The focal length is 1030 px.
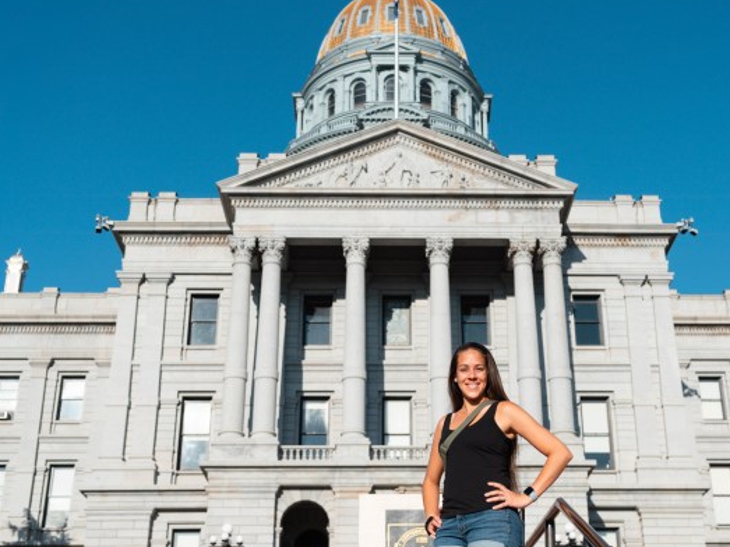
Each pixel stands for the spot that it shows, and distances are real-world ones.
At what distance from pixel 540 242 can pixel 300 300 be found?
858cm

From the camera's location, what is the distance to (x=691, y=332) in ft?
142

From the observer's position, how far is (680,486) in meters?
32.7

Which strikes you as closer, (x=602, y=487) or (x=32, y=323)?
(x=602, y=487)

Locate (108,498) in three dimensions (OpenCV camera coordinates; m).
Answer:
(-8.03, 7.06, 32.92)

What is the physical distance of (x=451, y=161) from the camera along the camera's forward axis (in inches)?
1410

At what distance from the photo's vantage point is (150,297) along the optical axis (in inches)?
1430

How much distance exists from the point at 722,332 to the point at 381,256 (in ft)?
54.3

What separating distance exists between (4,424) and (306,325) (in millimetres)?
13883

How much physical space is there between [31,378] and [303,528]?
49.3ft

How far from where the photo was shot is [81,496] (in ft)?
132

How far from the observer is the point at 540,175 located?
35.1 meters

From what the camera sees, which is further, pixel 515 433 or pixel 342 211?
pixel 342 211

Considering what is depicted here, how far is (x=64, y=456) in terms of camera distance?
134 feet

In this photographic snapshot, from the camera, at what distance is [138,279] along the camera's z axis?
1440 inches

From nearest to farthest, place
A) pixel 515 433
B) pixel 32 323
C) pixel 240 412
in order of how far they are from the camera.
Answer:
pixel 515 433, pixel 240 412, pixel 32 323

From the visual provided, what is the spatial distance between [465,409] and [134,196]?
32908 millimetres

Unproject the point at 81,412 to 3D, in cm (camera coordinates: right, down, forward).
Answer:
(-1119, 549, 4164)

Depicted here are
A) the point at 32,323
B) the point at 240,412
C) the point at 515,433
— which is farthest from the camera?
the point at 32,323

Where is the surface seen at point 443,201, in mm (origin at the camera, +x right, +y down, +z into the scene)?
(2661, -2445, 35053)

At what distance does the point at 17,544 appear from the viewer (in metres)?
39.5

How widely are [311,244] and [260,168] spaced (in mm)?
3120
